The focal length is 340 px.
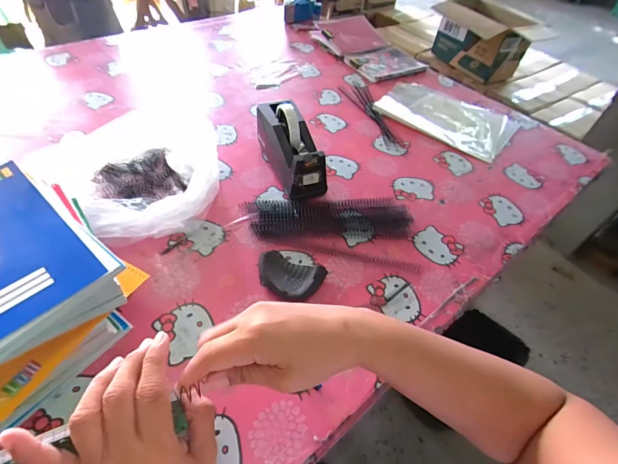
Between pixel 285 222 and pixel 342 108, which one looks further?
pixel 342 108

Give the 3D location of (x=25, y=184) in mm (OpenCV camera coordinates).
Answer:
(-369, -61, 445)

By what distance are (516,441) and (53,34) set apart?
196.3 centimetres

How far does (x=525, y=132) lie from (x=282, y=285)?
0.757 meters

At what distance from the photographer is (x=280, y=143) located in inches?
24.73

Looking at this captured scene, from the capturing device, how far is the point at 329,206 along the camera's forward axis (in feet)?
2.062

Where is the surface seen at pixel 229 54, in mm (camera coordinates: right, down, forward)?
(-243, -543, 1047)

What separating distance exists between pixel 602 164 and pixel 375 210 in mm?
574

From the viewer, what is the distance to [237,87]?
900 millimetres

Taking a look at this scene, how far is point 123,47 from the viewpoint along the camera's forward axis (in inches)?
38.53

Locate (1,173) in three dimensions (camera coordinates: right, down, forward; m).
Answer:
(-0.399, -0.075, 0.444)

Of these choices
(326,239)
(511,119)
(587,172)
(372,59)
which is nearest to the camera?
(326,239)

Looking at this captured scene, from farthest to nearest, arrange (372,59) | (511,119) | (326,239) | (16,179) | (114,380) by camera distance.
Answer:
(372,59) → (511,119) → (326,239) → (16,179) → (114,380)

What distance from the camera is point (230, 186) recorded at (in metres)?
0.655

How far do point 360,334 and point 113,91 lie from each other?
2.922ft

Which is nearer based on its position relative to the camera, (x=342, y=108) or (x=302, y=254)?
(x=302, y=254)

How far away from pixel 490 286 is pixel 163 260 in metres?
1.263

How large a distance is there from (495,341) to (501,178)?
1.972 ft

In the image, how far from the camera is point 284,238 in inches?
22.91

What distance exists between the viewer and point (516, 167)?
747mm

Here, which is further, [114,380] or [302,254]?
[302,254]

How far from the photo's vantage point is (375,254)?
1.874ft

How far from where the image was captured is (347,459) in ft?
3.511
